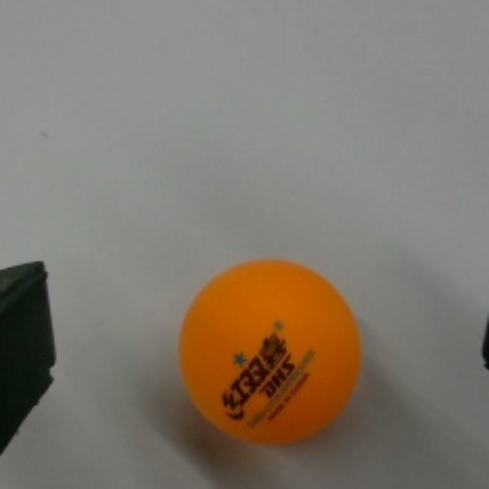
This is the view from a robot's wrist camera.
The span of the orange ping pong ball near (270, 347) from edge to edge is 36mm.
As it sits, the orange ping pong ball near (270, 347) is 39mm tall.
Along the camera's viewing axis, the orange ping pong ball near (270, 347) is 82mm out.
